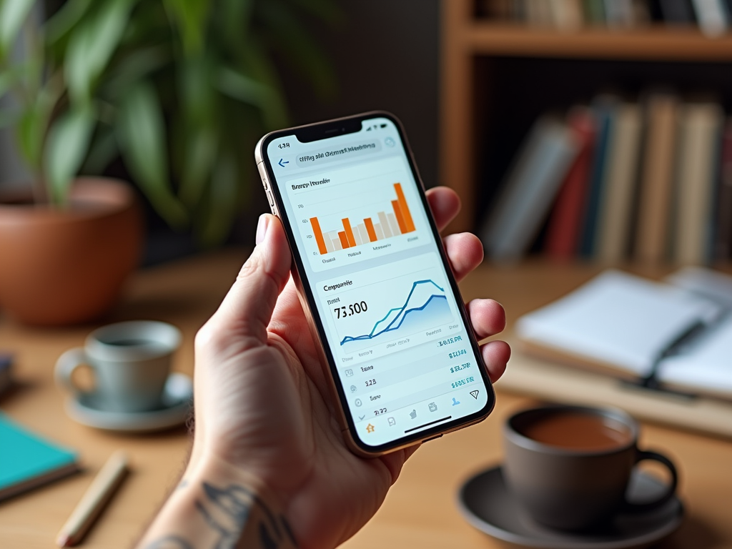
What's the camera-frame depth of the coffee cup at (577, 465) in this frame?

Around 1.02 meters

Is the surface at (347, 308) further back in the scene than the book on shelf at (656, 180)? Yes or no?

No

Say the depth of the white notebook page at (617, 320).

Around 1.34 meters

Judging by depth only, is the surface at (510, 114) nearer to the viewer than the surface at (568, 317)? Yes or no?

No

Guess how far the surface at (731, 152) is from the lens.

Around 1.71 meters

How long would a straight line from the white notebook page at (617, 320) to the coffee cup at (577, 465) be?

Around 0.34 meters

